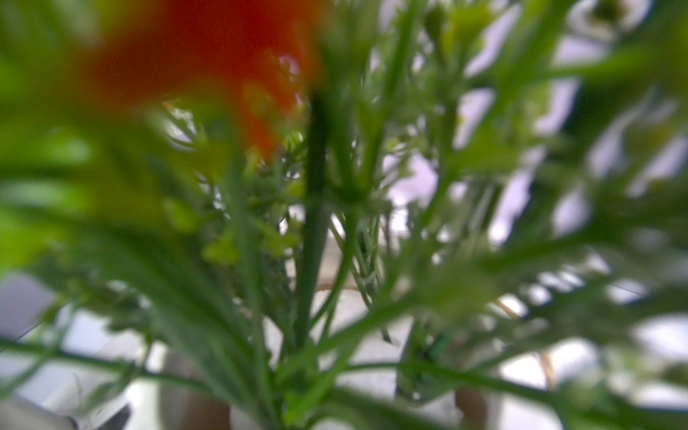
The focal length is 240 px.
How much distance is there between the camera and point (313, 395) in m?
0.080

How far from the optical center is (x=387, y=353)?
0.152 metres

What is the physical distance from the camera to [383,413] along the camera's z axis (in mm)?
66

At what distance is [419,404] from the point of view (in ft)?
0.389

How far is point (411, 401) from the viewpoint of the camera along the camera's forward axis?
117 mm

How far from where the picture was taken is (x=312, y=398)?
0.078 m
